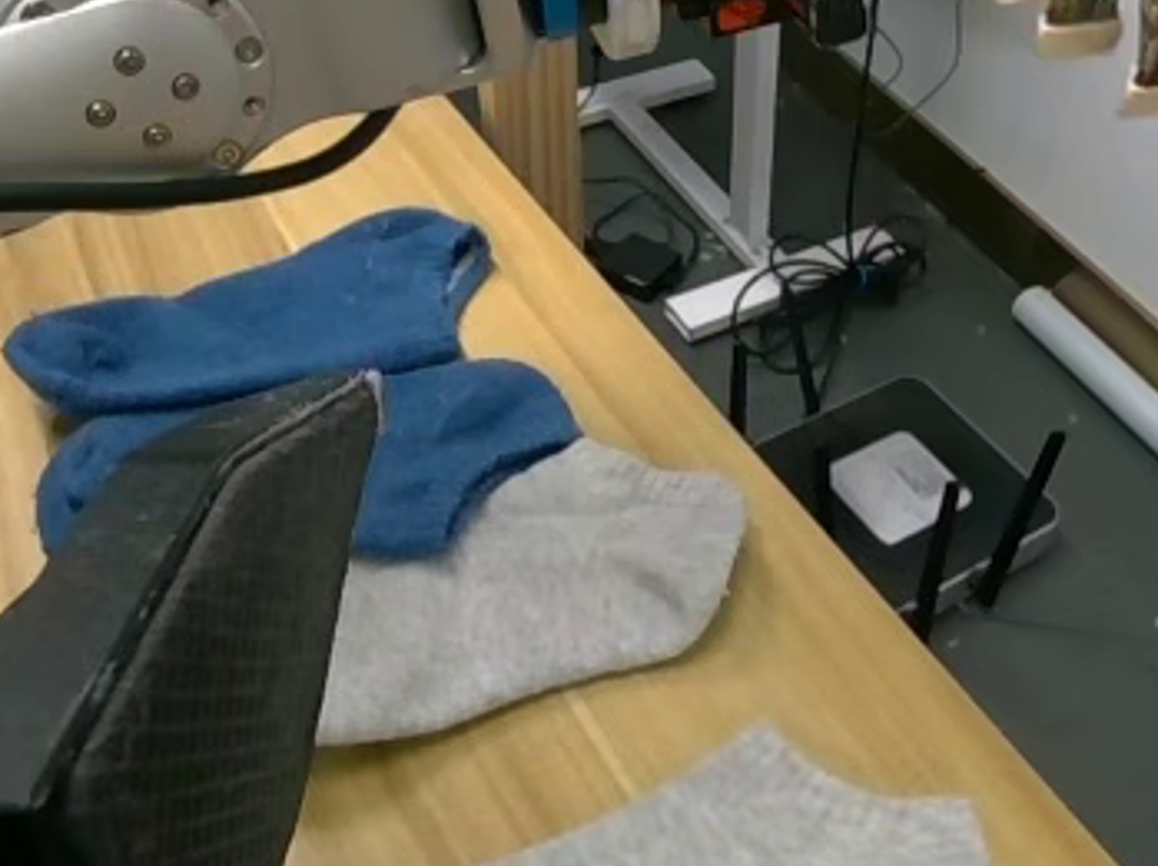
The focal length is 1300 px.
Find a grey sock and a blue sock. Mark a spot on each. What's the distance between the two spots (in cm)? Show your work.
Grey sock: at (592, 565), depth ≈ 41.0 cm
Blue sock: at (369, 300), depth ≈ 51.7 cm
Gap across the image ≈ 12.7 cm
Depth gap = 51.7 - 41.0 = 10.7 cm
Straight-line distance = √(gap across the image² + depth gap²) = √(12.7² + 10.7²) = 16.6 cm
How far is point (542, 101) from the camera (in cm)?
63.5
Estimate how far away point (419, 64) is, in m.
0.298
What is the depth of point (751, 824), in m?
0.347
